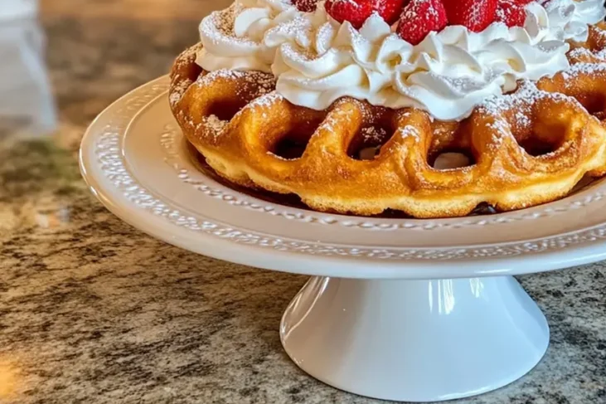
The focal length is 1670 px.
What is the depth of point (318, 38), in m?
0.655
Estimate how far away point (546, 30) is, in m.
0.683
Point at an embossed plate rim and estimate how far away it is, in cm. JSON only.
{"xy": [416, 261], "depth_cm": 57.0}
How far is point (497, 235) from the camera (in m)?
0.597
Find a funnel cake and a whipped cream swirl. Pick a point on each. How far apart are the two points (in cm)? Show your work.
Funnel cake: pixel (414, 74), depth ≈ 64.0 cm
Whipped cream swirl: pixel (393, 60), depth ≈ 64.8 cm
Difference across the image ≈ 1.0 cm
Depth difference = 64.8 - 64.0 = 0.8 cm
Straight-line distance = √(difference across the image² + depth difference²) = √(1.0² + 0.8²) = 1.3 cm
